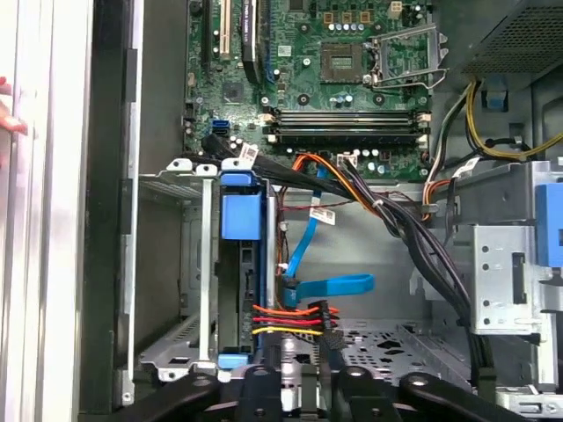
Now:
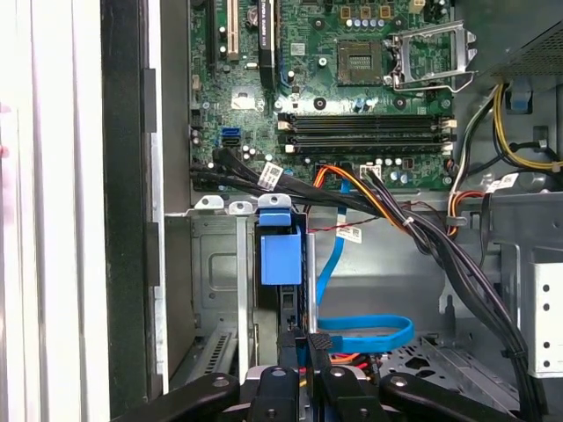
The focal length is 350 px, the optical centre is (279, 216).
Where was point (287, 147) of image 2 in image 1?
[269, 136]
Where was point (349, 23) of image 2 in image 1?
[332, 27]
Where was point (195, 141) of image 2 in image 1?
[188, 131]
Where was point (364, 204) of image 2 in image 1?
[337, 187]
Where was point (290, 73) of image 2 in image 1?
[276, 71]
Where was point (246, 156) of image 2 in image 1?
[233, 145]
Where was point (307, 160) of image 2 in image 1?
[289, 150]
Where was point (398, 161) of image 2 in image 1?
[374, 152]
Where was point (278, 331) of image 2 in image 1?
[237, 286]
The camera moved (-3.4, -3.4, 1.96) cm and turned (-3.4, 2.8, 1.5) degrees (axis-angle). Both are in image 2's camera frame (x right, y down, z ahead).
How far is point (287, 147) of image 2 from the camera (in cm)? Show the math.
Match in image 1: (269, 136)
Lens distortion: small
Corrected for the turn = (269, 136) rotated by (3.4, -2.8, -1.5) degrees = (249, 114)
Disparity in x = 249 - 287 = -38 px
Pixels from centre = 249 - 279 = -30 px
Depth = (focal length * move right - pixels from centre * move ahead) / disparity = (350 * (-3.4) - (-30) * 1.96) / (-38) = (-1190 - (-58.8)) / (-38) = -1131.2 / (-38) = 29.8 cm
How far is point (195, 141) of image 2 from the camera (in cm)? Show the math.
Match in image 1: (188, 131)
Lens distortion: small
Corrected for the turn = (188, 131) rotated by (3.4, -2.8, -1.5) degrees = (165, 110)
Disparity in y = 110 - 141 = -31 px
Pixels from centre = 110 - 216 = -106 px
Depth = (focal length * move down - pixels from centre * move ahead) / disparity = (350 * (-3.4) - (-106) * 1.96) / (-31) = (-1190 - (-207.76)) / (-31) = -982.24 / (-31) = 31.7 cm
